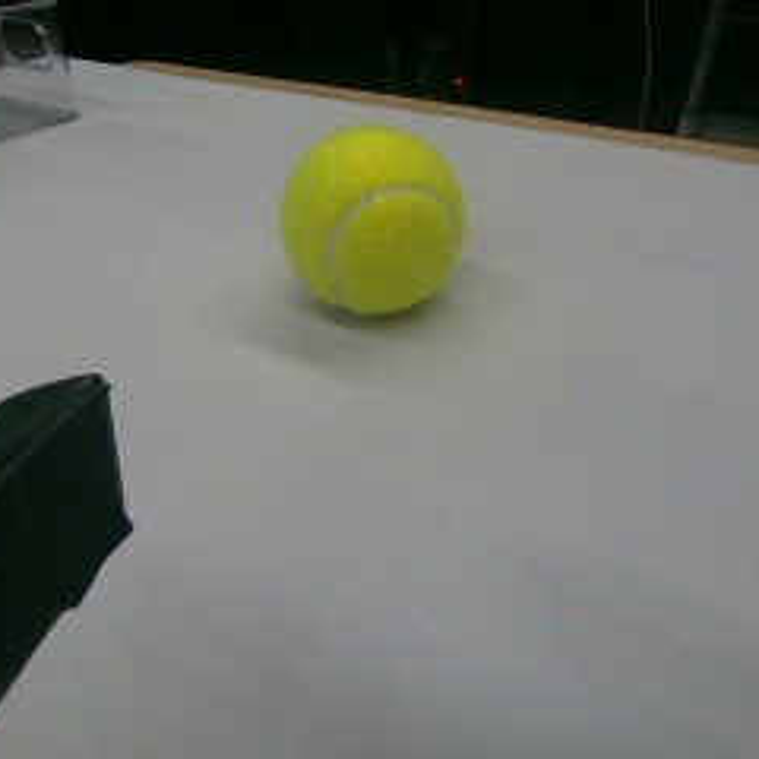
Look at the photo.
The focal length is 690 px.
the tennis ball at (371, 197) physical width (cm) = 6.2
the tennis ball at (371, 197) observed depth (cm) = 22.0
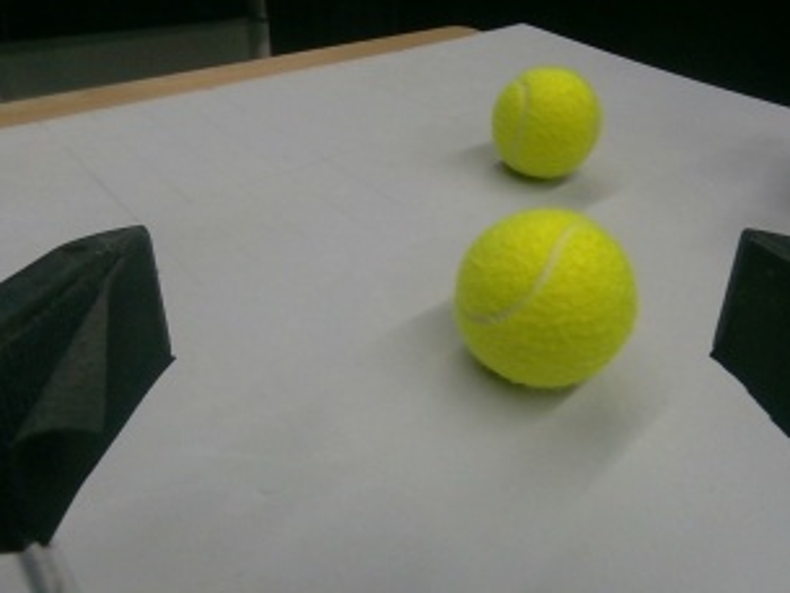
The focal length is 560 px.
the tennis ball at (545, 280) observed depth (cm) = 19.0
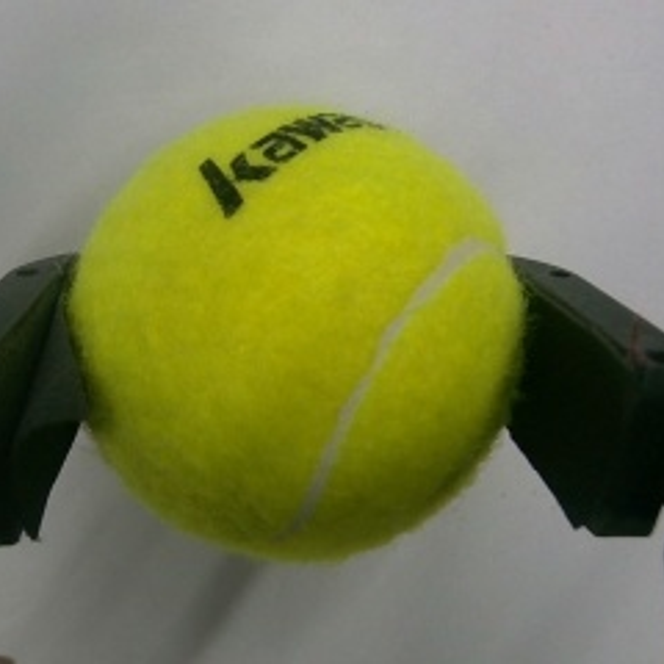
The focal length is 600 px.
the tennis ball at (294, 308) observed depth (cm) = 6.0
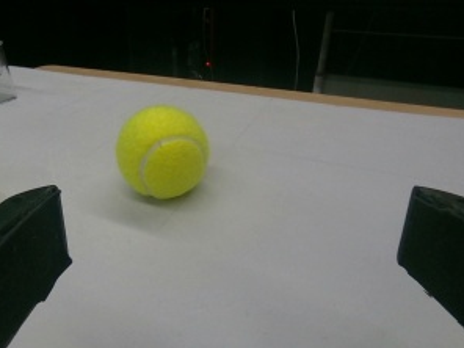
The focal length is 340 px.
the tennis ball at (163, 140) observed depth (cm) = 21.9
